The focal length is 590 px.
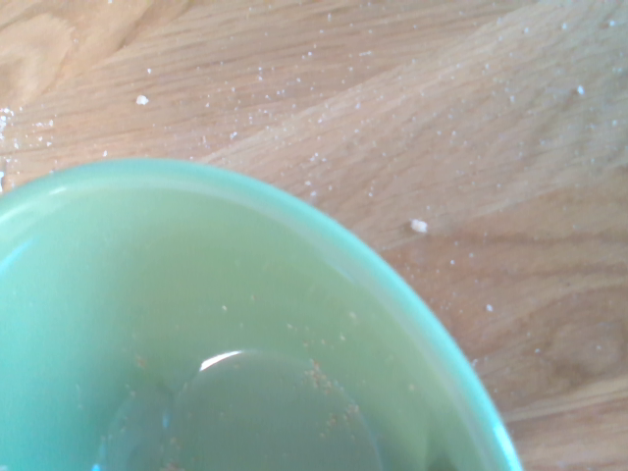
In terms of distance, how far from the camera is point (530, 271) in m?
0.158

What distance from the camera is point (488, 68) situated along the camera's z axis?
167 mm

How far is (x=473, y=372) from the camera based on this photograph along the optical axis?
156mm

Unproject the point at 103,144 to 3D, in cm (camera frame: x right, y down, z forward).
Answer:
(-7.5, -3.0, 21.3)

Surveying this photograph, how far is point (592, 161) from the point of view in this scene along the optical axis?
0.155 metres

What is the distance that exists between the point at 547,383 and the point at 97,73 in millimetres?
179

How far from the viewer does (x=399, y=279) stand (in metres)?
0.164

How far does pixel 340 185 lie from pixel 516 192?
0.164 ft

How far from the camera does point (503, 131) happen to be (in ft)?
0.537

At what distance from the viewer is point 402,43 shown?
0.176 m

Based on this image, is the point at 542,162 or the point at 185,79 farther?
the point at 185,79

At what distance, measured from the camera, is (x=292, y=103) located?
0.187 m

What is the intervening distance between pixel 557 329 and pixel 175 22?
15.6 cm

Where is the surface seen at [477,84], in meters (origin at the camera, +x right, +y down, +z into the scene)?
(0.045, -0.041, 0.167)

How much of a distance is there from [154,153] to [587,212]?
0.136 m

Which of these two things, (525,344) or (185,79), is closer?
(525,344)
